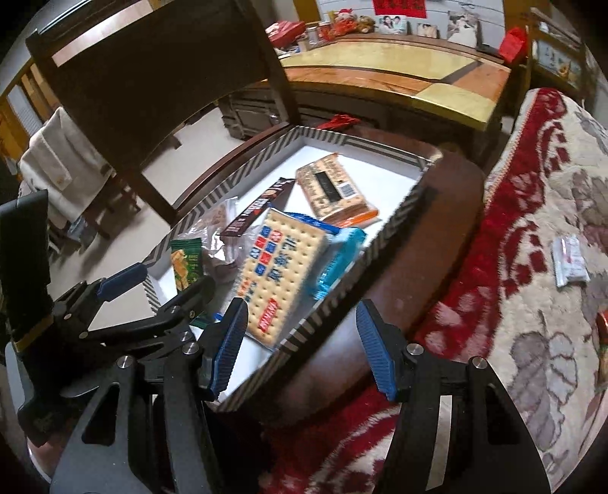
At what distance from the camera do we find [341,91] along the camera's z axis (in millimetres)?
501

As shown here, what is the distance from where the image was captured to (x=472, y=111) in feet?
1.010

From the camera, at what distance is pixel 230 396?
0.144 metres

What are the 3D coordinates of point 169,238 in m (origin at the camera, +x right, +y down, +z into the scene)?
(-0.179, -0.014, 0.283)

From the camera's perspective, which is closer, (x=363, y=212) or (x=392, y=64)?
(x=363, y=212)

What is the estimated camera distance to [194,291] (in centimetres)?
13.8

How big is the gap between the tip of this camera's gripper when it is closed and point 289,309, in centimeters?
5.7

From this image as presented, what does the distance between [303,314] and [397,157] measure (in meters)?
0.213

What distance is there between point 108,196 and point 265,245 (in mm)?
2128

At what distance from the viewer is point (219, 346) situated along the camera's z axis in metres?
0.077

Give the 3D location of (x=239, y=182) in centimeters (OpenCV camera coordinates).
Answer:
(-9.0, -9.7, 32.4)

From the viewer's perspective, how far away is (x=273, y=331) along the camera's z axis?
183 mm

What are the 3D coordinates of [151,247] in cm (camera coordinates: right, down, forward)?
(-77.1, -0.6, 103.2)

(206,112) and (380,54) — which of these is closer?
(380,54)

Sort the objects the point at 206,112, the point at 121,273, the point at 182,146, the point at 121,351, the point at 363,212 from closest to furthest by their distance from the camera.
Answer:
the point at 121,351 < the point at 121,273 < the point at 363,212 < the point at 182,146 < the point at 206,112

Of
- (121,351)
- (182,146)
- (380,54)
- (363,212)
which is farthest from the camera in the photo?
(182,146)

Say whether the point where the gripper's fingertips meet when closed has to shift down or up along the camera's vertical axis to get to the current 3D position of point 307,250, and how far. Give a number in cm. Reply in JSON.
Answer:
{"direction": "up", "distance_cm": 3.5}

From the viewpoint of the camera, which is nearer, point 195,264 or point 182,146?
point 195,264

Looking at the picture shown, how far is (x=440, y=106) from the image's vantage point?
33.6 centimetres

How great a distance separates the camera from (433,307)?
19.1 cm

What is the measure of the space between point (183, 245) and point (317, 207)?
148 mm

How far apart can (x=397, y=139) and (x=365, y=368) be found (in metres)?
0.321

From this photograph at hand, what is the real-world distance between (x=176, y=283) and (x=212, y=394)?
204 mm

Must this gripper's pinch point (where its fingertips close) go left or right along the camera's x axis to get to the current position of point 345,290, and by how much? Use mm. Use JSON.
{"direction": "right", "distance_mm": 37}

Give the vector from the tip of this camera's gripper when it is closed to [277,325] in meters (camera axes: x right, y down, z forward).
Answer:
(-0.021, 0.026, 0.054)

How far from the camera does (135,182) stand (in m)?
0.290

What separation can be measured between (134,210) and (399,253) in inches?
66.12
